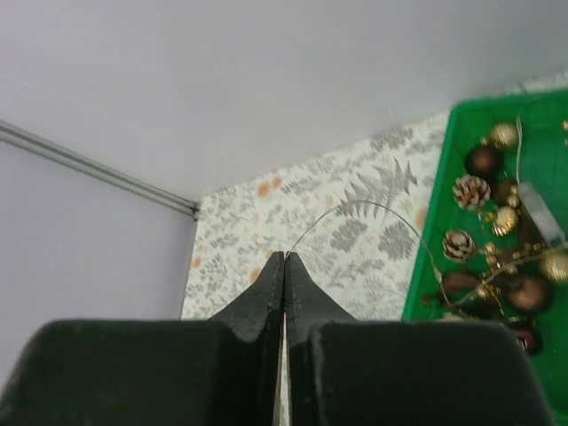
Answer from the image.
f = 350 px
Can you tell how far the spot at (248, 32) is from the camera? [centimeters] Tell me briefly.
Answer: The spot at (248, 32) sits 45.1 cm from the camera.
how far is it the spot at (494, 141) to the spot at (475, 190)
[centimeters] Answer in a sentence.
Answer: The estimated distance from the spot at (475, 190) to the spot at (494, 141) is 7.4 cm.
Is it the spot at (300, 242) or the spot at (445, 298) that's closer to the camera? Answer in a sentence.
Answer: Of the two, the spot at (300, 242) and the spot at (445, 298), the one nearest the camera is the spot at (445, 298).
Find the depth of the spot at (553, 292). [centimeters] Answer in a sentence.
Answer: The spot at (553, 292) has a depth from the camera of 37.8 cm.
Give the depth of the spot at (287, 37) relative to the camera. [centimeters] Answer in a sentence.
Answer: The camera is separated from the spot at (287, 37) by 45.5 cm.
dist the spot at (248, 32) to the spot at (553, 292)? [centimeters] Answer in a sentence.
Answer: The segment joining the spot at (248, 32) and the spot at (553, 292) has a length of 47.7 cm.
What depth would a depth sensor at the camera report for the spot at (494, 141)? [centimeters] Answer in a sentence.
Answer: Looking through the camera, the spot at (494, 141) is about 46.3 cm away.
